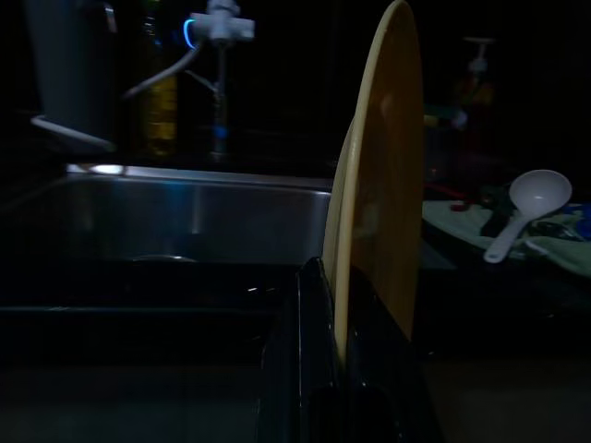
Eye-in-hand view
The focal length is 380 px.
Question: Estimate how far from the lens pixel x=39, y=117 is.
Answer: 61.9 centimeters

